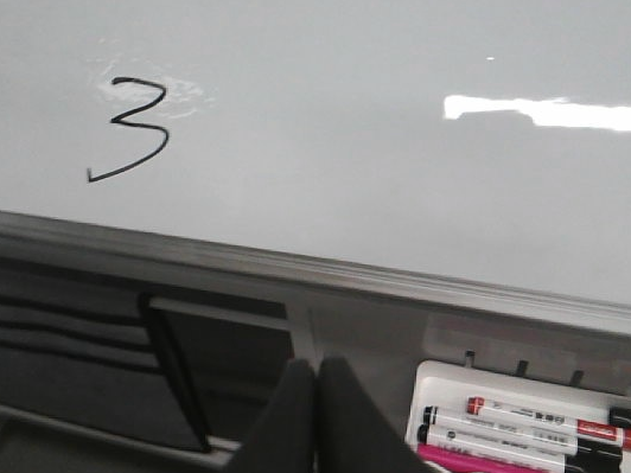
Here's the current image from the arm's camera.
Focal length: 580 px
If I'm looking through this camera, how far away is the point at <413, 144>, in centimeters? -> 34.6cm or so.
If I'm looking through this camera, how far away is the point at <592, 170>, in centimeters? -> 32.0cm or so.
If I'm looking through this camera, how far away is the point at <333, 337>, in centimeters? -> 48.4cm or so.
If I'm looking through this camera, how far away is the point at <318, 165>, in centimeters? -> 36.6cm or so.
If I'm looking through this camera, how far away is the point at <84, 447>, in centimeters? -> 121.0cm or so.
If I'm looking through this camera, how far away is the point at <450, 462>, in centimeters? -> 43.0cm or so.
